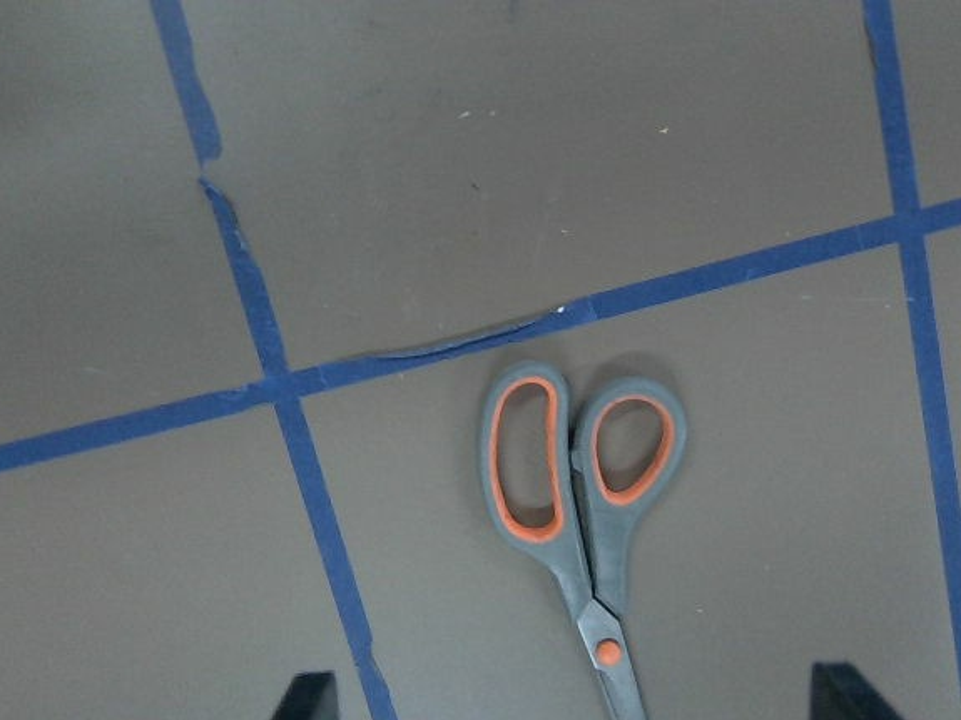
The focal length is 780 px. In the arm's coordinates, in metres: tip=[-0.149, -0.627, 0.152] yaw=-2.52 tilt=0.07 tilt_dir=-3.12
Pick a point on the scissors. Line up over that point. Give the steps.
Scissors: pixel (584, 543)
Where the gripper would land: (525, 503)
Error right in the image ≈ 0.021 m
Error up in the image ≈ -0.017 m
Image right, in the arm's axes = (cos(yaw), sin(yaw)) = (cos(-2.52), sin(-2.52)) = (-0.813, -0.582)
Image up, in the arm's axes = (-sin(yaw), cos(yaw)) = (0.582, -0.813)
Move = error right × image right + error up × image up = 0.021 × (-0.813, -0.582) + (-0.017) × (0.582, -0.813) = (-0.027, 0.002) m
Goal = tip + move = (-0.149, -0.627) + (-0.027, 0.002) = (-0.176, -0.625) m
Length of the move = √((-0.027)² + 0.002²) = 0.027 m
Lined up to begin with (within 0.02 m)? 0.027 ≥ 0.02, so no
